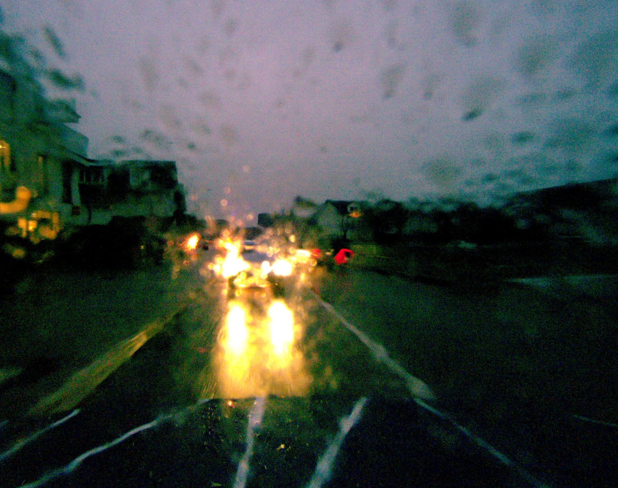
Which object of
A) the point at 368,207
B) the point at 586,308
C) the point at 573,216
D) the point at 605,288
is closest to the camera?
the point at 586,308

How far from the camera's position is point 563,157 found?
142 ft

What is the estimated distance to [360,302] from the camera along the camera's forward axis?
8316 mm

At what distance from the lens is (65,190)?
16.9 m

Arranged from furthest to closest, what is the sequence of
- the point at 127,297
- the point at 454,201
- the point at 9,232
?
the point at 454,201, the point at 9,232, the point at 127,297

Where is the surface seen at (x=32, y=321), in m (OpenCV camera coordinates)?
(-5.32, 1.50, 5.12)

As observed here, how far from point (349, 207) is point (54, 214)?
51527 millimetres

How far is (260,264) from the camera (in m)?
9.45

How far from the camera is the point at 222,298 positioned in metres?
8.76

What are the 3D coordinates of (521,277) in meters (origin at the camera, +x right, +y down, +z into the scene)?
(6.10, 0.98, 10.17)

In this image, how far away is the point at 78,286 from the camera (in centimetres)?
889

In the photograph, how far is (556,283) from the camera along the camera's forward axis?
394 inches

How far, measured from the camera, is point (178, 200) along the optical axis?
3945 centimetres

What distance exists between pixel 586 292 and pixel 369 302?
5.26m

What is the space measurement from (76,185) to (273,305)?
1828 cm

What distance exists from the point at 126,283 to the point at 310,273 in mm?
8110

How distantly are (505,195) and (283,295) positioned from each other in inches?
2017

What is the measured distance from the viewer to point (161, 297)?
8457 mm

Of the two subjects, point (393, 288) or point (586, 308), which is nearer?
point (586, 308)

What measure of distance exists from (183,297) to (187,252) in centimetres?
2075

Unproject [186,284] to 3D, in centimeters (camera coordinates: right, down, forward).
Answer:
(-468, 153, 1103)

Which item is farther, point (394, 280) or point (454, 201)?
point (454, 201)
